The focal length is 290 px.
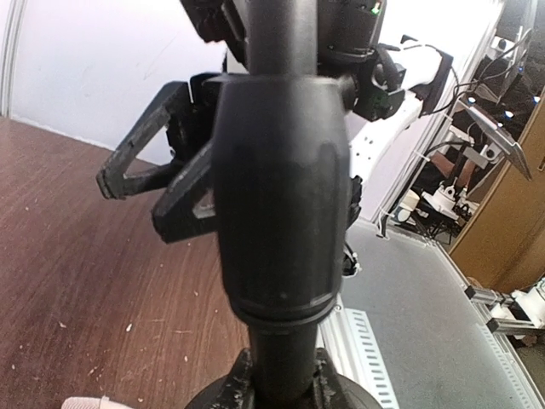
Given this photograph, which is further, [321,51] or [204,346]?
[204,346]

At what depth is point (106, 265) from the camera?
29.0cm

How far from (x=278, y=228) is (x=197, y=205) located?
80mm

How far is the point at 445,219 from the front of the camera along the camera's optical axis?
1.133m

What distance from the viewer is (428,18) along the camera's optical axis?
0.469 m

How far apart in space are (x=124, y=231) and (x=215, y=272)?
0.450 feet

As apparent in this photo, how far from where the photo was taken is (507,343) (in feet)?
1.557

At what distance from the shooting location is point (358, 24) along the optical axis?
0.154m

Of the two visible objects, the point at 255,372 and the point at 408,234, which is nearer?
the point at 255,372

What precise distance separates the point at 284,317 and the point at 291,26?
0.054 metres

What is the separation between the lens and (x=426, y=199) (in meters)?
1.161

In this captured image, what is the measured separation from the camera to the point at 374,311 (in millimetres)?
417

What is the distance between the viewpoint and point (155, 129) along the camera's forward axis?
14.4 cm

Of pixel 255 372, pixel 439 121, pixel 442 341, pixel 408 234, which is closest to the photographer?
pixel 255 372

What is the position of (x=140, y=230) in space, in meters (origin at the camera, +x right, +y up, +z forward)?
(-0.192, -0.024, 0.365)

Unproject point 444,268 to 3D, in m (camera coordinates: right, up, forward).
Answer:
(0.442, -0.149, 0.672)

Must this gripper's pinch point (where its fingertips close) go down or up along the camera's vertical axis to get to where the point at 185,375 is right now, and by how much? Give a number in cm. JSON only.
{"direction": "down", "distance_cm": 9.8}

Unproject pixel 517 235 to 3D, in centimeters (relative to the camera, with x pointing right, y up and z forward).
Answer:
(215.0, -20.5, 197.9)

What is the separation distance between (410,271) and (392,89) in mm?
464

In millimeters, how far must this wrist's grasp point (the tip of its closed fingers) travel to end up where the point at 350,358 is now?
275

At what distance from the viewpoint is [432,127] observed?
0.592 m

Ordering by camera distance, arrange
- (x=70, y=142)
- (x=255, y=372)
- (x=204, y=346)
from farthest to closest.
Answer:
(x=70, y=142) > (x=204, y=346) > (x=255, y=372)

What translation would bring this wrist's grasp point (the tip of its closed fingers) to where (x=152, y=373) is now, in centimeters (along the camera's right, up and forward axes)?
(-11.6, -9.2, 12.2)

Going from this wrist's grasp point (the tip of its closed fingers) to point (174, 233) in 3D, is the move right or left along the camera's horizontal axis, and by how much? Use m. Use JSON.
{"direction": "left", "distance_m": 0.043}

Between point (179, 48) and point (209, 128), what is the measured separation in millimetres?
435

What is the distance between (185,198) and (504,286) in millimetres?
2844

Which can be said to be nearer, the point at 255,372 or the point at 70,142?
the point at 255,372
